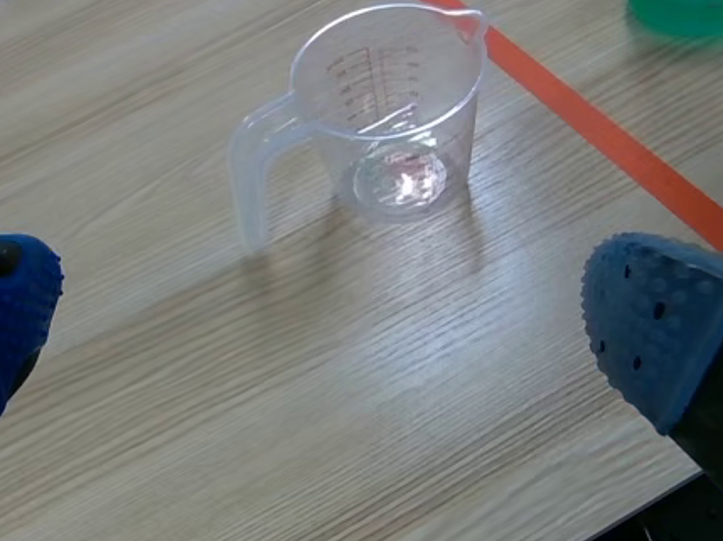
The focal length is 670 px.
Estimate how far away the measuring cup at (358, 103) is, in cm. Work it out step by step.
True size ≈ 10.7 cm
Edge pixels: (341, 18), (381, 219)
Size in the image = √((381 - 341)² + (219 - 18)²) = 205 px
Distance from the camera = focal length × true size / size in the image = 670 × 10.7 / 205 = 35.0 cm
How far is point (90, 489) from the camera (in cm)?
31.4
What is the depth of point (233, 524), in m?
0.29
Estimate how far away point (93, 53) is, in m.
0.52
